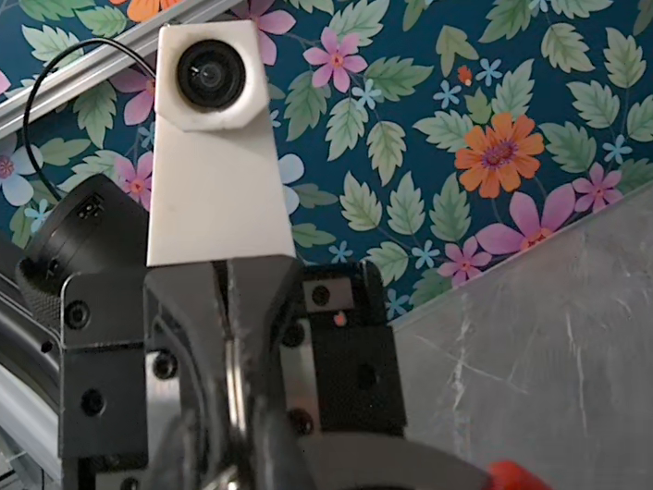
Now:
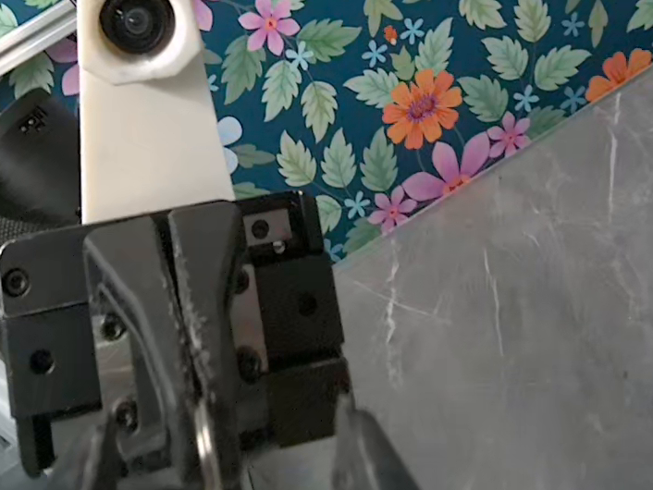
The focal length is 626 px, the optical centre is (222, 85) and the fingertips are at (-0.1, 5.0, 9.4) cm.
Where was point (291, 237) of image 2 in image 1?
[353, 307]
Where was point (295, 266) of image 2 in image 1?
[355, 333]
